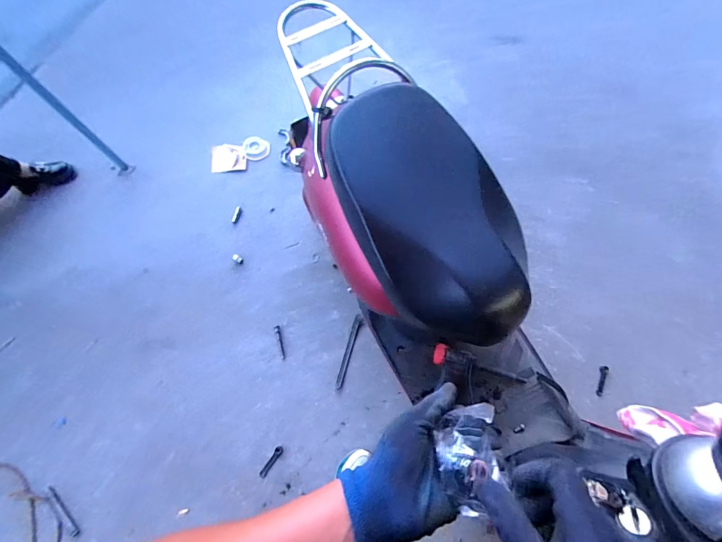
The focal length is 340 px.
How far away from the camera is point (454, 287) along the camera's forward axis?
0.660m

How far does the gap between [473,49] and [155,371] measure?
182.0 centimetres

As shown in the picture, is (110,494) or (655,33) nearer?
(110,494)

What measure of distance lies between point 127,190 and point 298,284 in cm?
74.6

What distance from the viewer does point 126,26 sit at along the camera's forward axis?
1.101 meters

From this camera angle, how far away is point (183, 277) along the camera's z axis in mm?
1322

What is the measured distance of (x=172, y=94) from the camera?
1.313 m

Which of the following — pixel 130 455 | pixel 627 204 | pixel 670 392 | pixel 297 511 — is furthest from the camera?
pixel 627 204

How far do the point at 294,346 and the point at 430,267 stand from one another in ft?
2.421

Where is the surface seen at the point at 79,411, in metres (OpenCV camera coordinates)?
(-0.885, 0.443, 1.068)

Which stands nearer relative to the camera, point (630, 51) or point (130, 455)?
point (130, 455)

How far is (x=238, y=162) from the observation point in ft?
4.435

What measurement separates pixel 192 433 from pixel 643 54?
7.575 feet

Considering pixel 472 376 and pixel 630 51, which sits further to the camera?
pixel 630 51

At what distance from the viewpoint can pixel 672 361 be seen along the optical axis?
3.943 ft

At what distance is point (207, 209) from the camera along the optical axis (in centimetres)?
134.9

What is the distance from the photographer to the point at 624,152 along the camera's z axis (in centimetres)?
143.7

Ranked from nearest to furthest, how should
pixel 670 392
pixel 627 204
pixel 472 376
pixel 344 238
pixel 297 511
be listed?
pixel 297 511, pixel 344 238, pixel 472 376, pixel 670 392, pixel 627 204

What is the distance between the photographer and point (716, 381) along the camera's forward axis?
3.843 feet

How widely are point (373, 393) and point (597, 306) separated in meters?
0.895

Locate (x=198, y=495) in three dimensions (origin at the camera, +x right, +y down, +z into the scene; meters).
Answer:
(-0.493, 0.683, 1.031)

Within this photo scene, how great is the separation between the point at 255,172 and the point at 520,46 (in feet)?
4.071

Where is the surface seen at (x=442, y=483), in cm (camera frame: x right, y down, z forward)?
(7.4, 19.2, 30.8)
